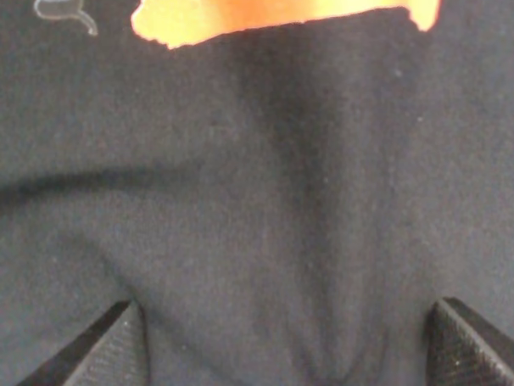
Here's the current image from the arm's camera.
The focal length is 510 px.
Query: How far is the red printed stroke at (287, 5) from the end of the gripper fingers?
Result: approx. 6.9 centimetres
